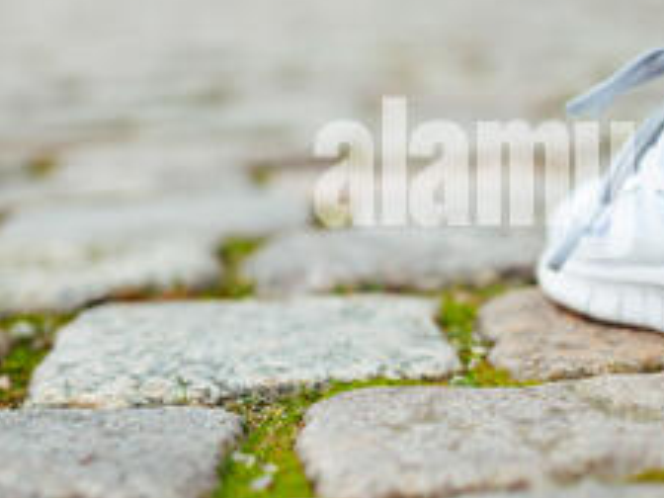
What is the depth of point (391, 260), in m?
1.107
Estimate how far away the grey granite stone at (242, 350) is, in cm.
94.6
